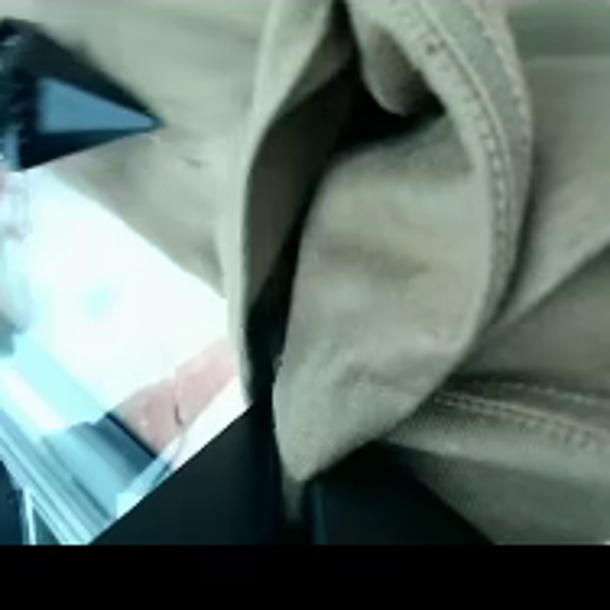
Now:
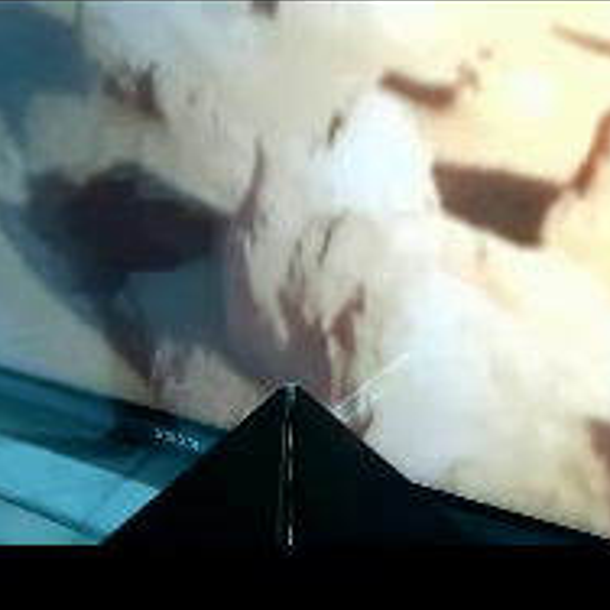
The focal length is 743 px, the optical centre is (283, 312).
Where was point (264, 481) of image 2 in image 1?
on the gripper
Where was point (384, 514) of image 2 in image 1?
on the gripper
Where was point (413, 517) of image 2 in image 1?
on the gripper
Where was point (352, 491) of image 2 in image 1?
on the gripper
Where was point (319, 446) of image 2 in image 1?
on the gripper
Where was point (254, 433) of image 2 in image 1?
on the gripper
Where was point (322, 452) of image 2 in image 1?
on the gripper
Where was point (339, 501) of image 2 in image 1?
on the gripper
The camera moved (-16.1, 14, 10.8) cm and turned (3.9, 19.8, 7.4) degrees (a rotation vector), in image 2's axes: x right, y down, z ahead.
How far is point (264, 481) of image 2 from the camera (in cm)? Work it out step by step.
Match in image 1: it moves with the camera, so can't triangulate
Depth by eye ~ 13.0 cm
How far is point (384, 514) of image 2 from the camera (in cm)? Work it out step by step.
Match in image 1: it moves with the camera, so can't triangulate
Depth by eye ~ 10.6 cm
